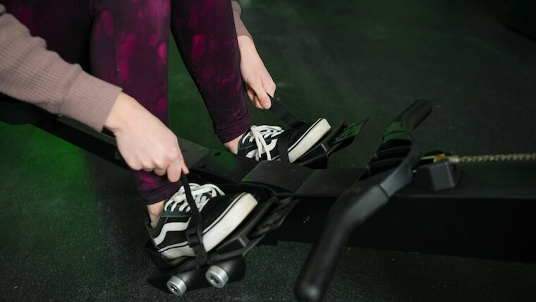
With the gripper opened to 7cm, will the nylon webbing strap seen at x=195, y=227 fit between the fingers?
yes

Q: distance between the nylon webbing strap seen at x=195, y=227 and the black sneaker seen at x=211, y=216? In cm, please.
In the real scene, the nylon webbing strap seen at x=195, y=227 and the black sneaker seen at x=211, y=216 are separated by 3.6cm, point to point.

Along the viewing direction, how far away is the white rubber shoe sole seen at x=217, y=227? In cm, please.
From the lens, the white rubber shoe sole seen at x=217, y=227 is about 107.6cm away.

